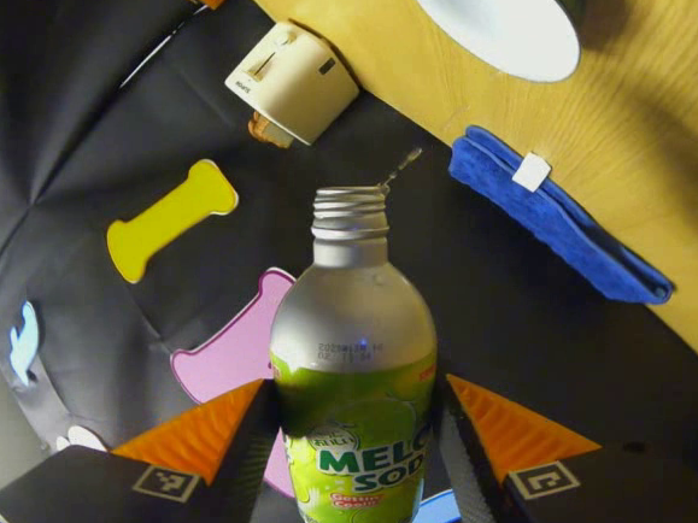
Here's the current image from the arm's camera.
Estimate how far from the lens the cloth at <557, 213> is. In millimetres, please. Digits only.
404

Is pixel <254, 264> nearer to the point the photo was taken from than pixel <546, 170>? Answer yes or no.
No

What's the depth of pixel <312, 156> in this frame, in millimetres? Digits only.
654

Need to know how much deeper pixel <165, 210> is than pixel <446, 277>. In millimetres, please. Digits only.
131

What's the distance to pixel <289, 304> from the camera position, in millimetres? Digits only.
128

